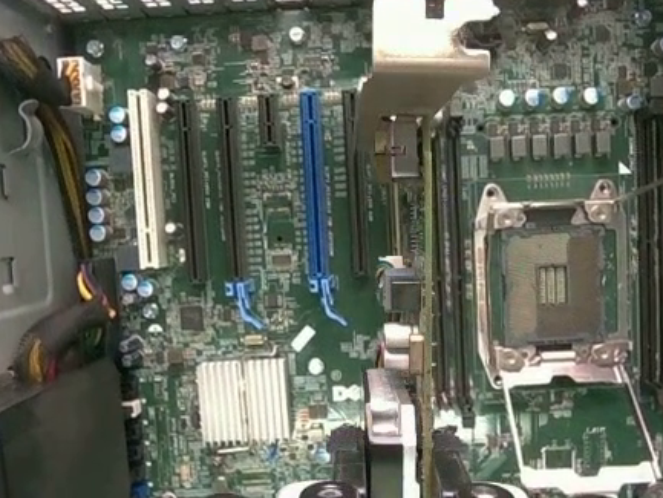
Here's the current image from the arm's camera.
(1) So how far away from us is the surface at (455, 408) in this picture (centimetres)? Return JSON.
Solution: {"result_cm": 29.9}
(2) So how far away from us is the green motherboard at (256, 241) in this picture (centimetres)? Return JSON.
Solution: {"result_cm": 30.4}
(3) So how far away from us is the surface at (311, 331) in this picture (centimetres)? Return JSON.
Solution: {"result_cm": 30.5}
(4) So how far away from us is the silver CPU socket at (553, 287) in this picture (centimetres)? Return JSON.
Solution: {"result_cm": 29.7}
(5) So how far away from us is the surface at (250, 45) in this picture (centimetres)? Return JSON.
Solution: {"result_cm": 30.0}
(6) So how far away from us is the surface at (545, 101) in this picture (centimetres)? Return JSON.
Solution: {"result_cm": 29.4}
